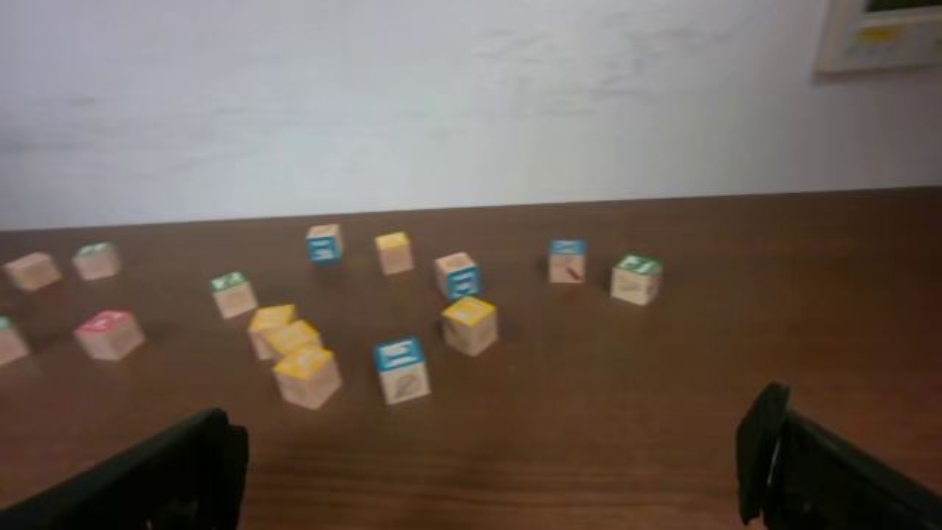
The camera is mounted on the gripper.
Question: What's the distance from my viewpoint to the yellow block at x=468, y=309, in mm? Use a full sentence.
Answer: From the lens, the yellow block at x=468, y=309 is about 374 mm away.

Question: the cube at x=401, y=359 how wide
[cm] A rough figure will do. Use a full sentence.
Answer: From the image, the width of the cube at x=401, y=359 is estimated at 3 cm.

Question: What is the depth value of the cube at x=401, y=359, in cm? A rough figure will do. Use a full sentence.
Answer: From where the picture was taken, the cube at x=401, y=359 is about 33 cm away.

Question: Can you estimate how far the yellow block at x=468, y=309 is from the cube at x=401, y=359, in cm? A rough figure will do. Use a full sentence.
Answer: In the real scene, the cube at x=401, y=359 and the yellow block at x=468, y=309 are separated by 7 cm, point to point.

